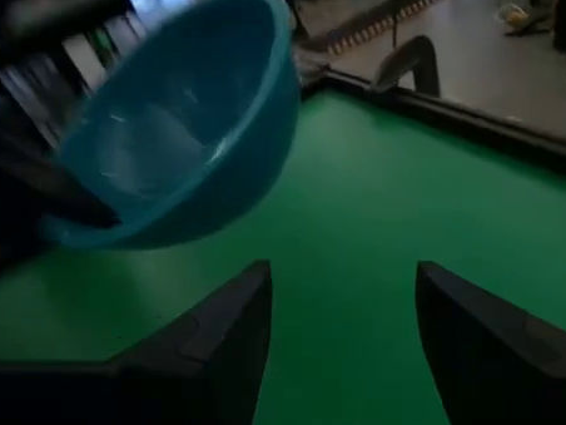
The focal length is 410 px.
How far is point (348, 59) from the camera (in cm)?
259.2
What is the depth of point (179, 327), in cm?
6.7
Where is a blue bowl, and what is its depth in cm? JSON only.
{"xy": [174, 147], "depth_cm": 24.9}
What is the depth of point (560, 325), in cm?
21.3
